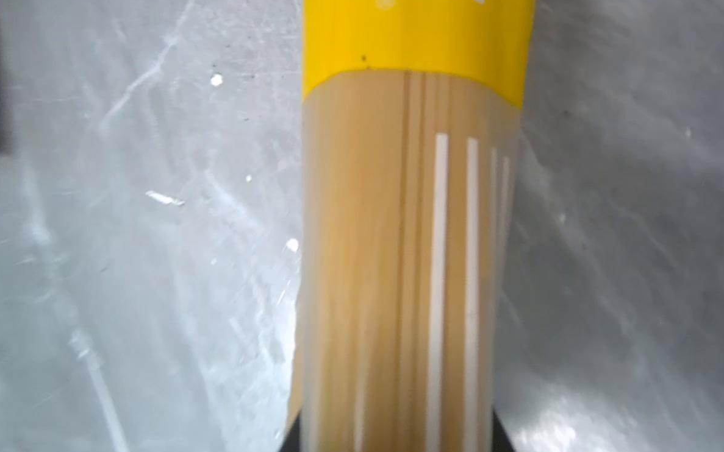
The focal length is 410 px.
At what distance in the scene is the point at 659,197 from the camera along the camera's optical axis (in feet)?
0.381

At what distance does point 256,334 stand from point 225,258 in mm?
30

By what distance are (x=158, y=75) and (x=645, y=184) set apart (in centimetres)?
18.6

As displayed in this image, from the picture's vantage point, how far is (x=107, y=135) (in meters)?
0.186

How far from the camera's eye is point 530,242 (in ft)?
0.427

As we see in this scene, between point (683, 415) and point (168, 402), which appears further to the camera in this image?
point (168, 402)

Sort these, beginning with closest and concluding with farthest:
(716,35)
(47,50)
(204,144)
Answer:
(716,35)
(204,144)
(47,50)

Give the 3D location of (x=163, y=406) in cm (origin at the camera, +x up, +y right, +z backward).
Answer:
(-6.8, -8.1, -18.6)

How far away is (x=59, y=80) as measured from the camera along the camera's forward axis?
19.2 cm

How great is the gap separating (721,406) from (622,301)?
1.43 inches

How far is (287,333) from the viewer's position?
163mm

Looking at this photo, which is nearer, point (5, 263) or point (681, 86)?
point (681, 86)

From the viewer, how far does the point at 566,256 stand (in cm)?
12.7

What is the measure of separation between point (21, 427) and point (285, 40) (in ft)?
0.689

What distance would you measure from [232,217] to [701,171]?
15.9 cm

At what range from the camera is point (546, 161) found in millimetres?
126

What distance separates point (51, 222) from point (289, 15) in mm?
145

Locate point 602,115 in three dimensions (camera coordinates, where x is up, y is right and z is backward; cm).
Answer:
(3.2, 7.4, -11.9)

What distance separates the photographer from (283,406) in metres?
0.166

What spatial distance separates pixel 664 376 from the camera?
0.398 feet

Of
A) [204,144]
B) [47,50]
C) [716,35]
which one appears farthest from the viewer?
[47,50]

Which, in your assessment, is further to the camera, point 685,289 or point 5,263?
point 5,263

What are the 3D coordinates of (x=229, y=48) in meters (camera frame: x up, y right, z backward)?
(0.067, -0.053, -0.161)
